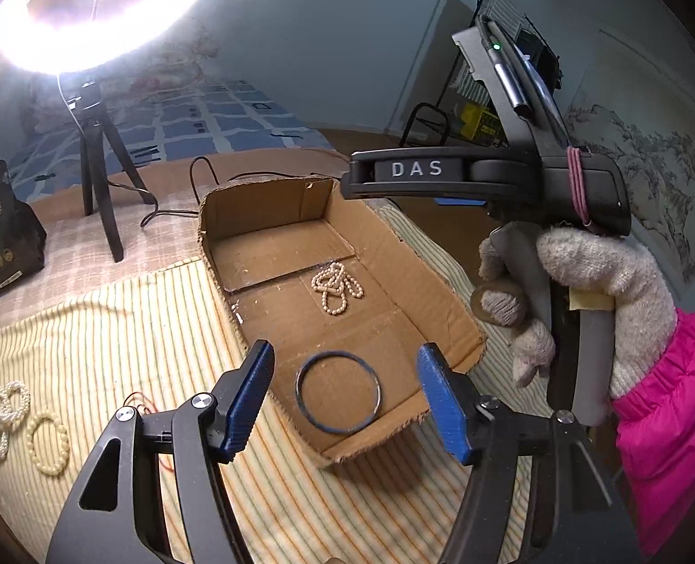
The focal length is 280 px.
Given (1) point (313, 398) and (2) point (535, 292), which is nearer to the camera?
(2) point (535, 292)

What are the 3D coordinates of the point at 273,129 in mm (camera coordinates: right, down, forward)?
(-188, -389, 617)

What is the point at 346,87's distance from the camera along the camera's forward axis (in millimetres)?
1501

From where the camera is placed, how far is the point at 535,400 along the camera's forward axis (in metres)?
0.26

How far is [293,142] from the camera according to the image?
57.2 cm

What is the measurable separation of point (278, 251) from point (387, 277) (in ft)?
0.40

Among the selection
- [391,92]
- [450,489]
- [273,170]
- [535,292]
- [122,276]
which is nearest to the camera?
[535,292]

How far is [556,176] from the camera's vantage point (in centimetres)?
7.9

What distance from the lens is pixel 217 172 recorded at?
15.24 inches

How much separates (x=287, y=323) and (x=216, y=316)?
0.07m

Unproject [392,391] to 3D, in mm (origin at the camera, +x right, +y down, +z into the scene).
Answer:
(38, 93, 223)

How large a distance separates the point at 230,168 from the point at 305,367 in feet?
1.17

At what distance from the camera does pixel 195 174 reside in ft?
1.22

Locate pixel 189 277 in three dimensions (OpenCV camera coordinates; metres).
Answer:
(-0.158, -0.003, 0.248)

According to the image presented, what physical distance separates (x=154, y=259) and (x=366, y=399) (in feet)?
0.84

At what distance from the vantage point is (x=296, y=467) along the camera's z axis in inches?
6.60

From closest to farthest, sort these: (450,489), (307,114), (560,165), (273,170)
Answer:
1. (560,165)
2. (450,489)
3. (273,170)
4. (307,114)

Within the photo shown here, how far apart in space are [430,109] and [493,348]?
80.05 inches

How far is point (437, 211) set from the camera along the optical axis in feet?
4.15

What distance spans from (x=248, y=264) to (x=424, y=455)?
246 millimetres

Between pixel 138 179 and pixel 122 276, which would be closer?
pixel 122 276

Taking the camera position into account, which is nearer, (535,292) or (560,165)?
(560,165)

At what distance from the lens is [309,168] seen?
46.9 cm
